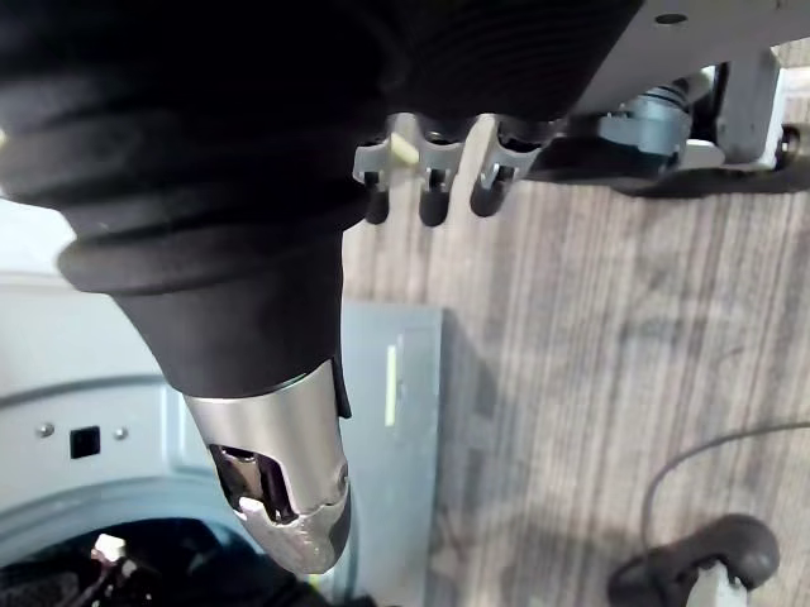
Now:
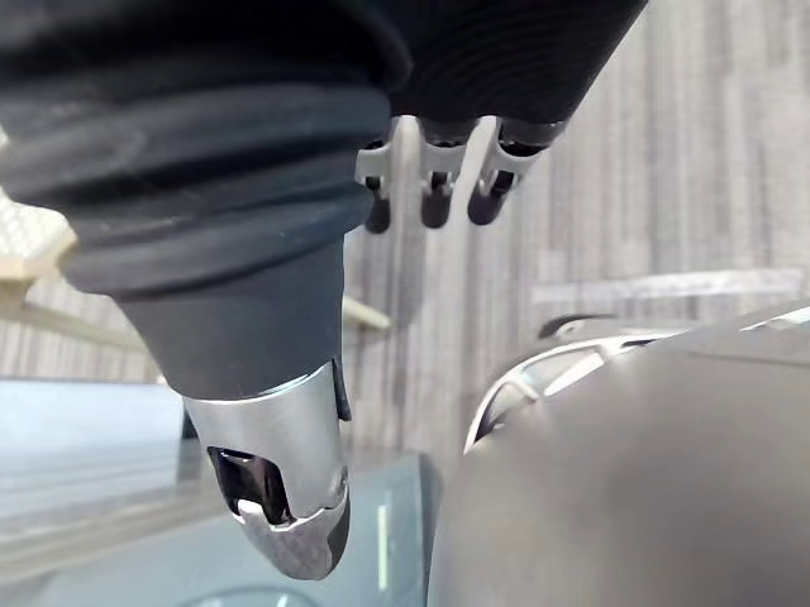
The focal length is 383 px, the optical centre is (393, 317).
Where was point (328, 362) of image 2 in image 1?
on the gripper
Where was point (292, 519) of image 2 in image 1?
on the gripper
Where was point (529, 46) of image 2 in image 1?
on the gripper
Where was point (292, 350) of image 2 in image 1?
on the gripper
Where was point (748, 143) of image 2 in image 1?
out of view
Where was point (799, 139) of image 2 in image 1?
out of view
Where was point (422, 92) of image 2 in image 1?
on the gripper
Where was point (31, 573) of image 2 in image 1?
out of view
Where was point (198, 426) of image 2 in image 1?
on the gripper
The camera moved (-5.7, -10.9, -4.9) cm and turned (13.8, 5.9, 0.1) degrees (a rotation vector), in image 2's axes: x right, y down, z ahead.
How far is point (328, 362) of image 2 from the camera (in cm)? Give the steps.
In image 1: it moves with the camera, so can't triangulate
Depth ≈ 7.6 cm
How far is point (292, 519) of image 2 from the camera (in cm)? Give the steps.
In image 1: it moves with the camera, so can't triangulate
Depth ≈ 8.7 cm
